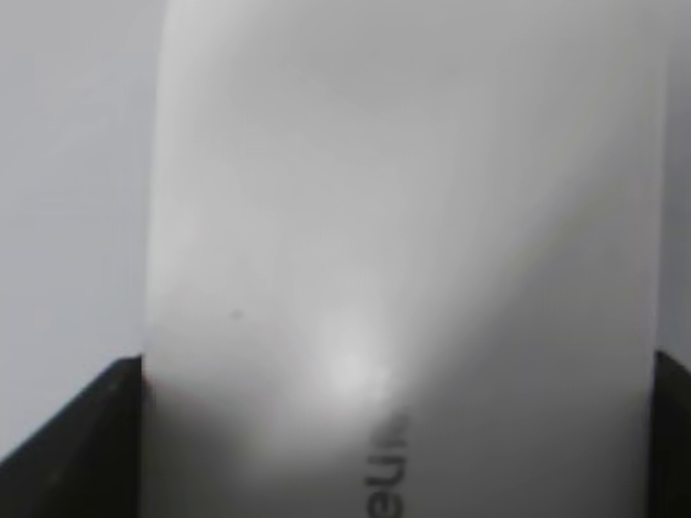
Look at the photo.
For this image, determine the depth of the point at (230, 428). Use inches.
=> 4.1 inches
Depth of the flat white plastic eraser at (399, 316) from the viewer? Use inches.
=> 4.0 inches
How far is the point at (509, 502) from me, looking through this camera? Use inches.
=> 4.0 inches
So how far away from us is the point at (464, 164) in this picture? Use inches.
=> 4.0 inches
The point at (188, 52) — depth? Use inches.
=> 4.1 inches
